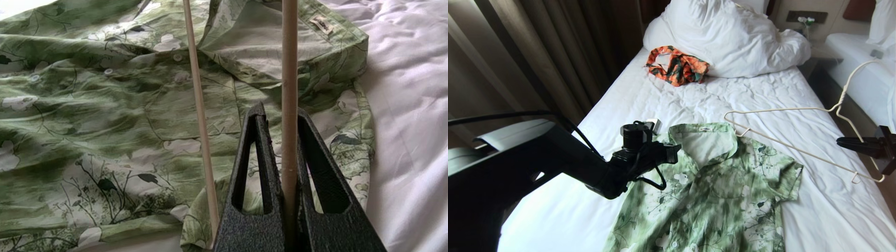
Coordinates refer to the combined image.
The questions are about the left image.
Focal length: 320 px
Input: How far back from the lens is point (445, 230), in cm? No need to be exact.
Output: Maybe 28 cm.
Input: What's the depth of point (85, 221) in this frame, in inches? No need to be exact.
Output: Approximately 13 in.
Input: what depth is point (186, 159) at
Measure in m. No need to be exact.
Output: I'd estimate 0.37 m.
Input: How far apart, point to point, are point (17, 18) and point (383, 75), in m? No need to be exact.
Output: approx 0.59 m
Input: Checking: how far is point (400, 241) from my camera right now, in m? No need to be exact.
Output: 0.28 m.
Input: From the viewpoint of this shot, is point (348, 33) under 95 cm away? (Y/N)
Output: Y.
